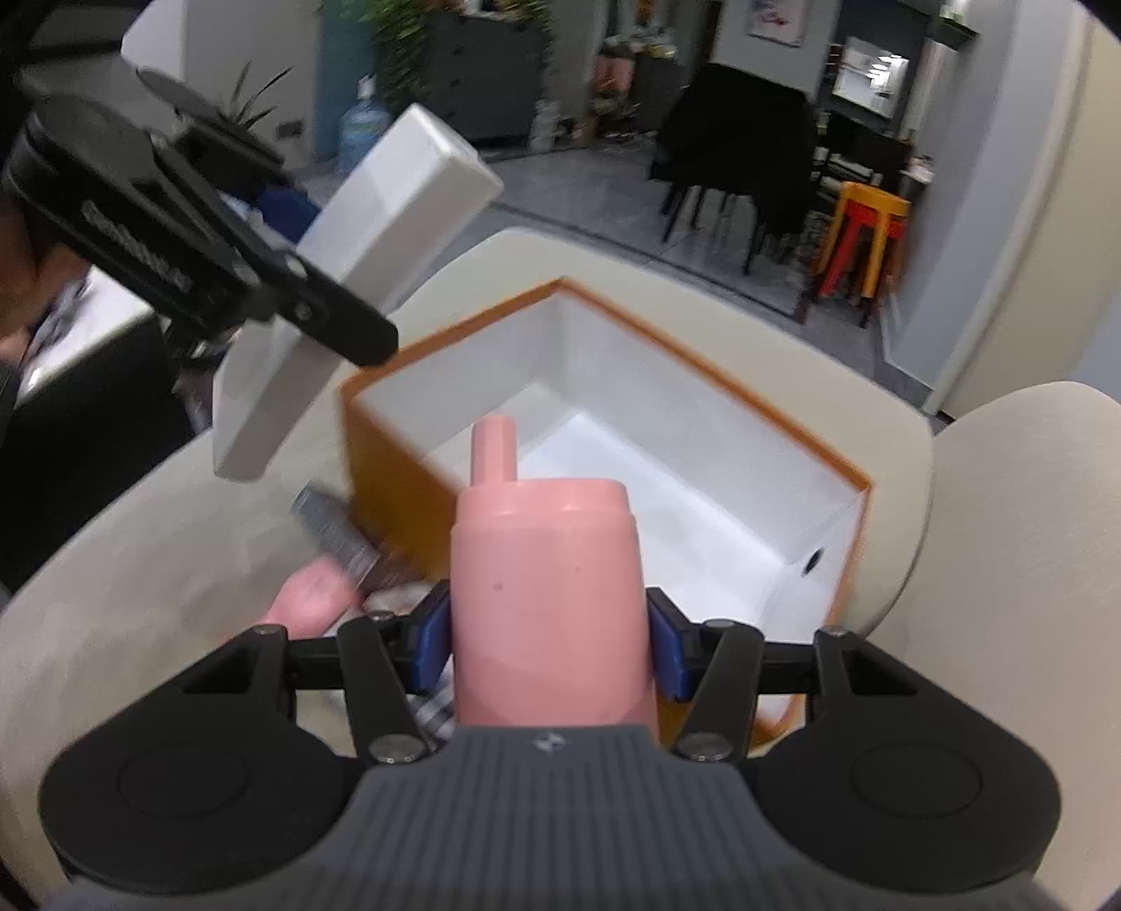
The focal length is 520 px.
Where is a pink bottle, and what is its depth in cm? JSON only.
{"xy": [551, 628], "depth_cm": 10.8}
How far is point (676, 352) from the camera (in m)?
0.373
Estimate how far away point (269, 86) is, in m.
1.805
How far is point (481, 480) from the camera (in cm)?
13.1
